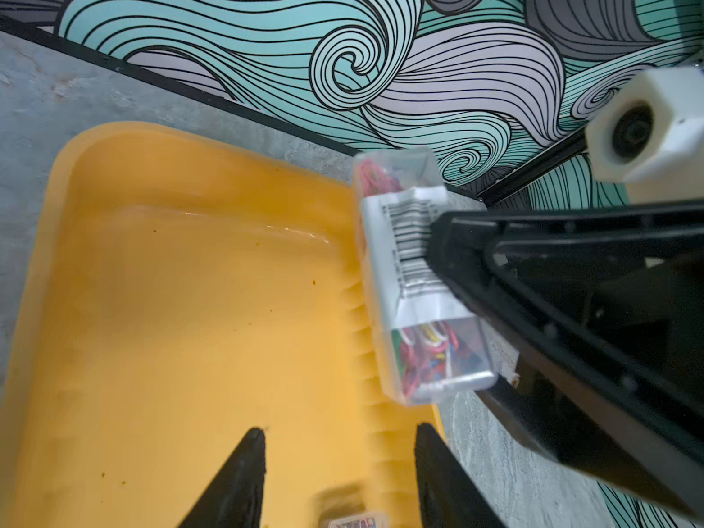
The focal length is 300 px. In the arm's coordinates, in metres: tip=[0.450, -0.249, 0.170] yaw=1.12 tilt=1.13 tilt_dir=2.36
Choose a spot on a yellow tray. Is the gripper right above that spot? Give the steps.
Yellow tray: at (193, 326)
Going straight down, the gripper lands at: (210, 450)
Error right in the image ~ -0.029 m
Error up in the image ~ 0.075 m
Image right, in the arm's axes = (cos(yaw), sin(yaw)) = (cos(1.12), sin(1.12)) = (0.436, 0.900)
Image up, in the arm's axes = (-sin(yaw), cos(yaw)) = (-0.900, 0.436)
Move = error right * image right + error up * image up = -0.029 * (0.436, 0.900) + 0.075 * (-0.900, 0.436) = (-0.080, 0.007) m
Goal = tip + move = (0.450, -0.249) + (-0.080, 0.007) = (0.370, -0.242) m
Distance to move = sqrt((-0.080)**2 + 0.007**2) = 0.080 m
Lined up (within 0.02 m)? 0.080 >= 0.02, so no
